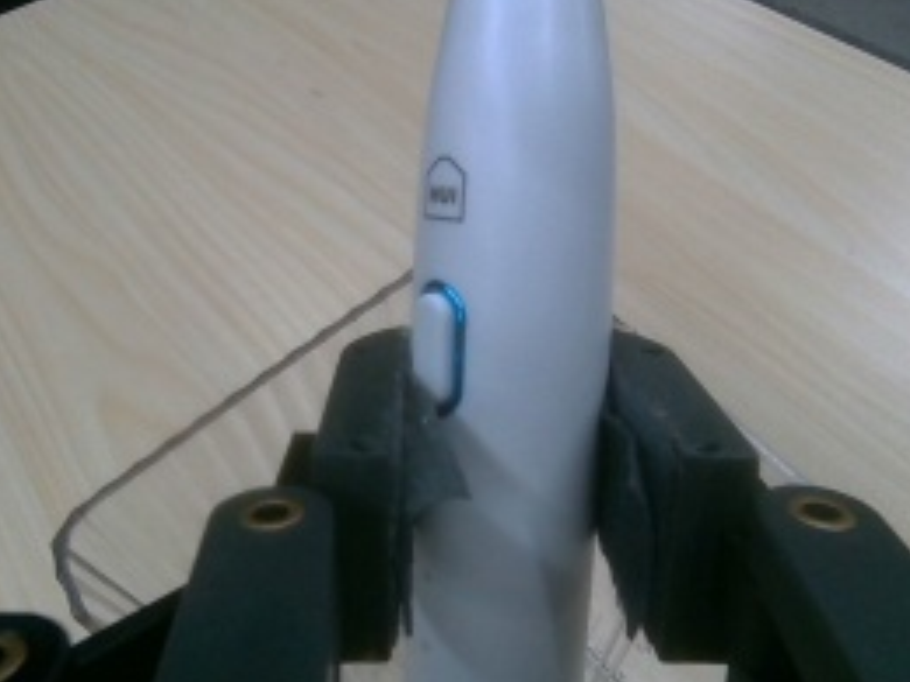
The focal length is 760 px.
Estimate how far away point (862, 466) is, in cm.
22.6
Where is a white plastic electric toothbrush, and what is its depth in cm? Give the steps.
Position in the image: (509, 344)
Opposite edges: (416, 337), (608, 341)
Size in pixels = √((608 - 416)² + (341 - 337)²) = 192 px
Real size ≈ 2.2 cm
Distance = focal length × real size / size in pixels = 760 × 2.2 / 192 = 8.7 cm
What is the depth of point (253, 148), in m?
0.333
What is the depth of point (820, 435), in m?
0.233
